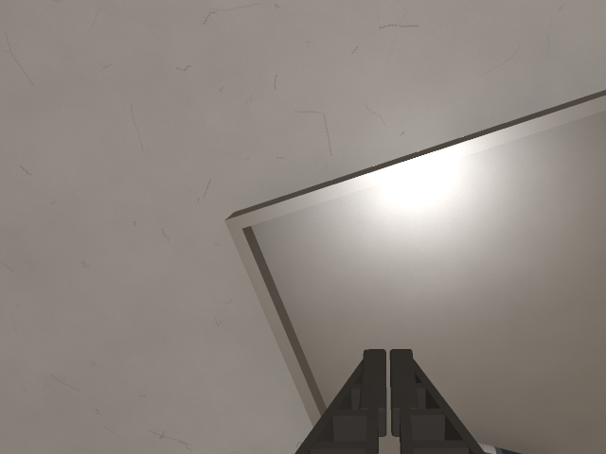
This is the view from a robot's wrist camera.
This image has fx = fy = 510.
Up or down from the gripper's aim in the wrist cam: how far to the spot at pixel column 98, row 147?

Should be 2.2 inches up.

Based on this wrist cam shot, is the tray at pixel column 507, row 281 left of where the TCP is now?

No

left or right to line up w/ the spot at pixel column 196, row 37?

It's left for the spot at pixel column 196, row 37.

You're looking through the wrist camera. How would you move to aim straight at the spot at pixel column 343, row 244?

Move the gripper 0.8 inches left and 0.4 inches up.

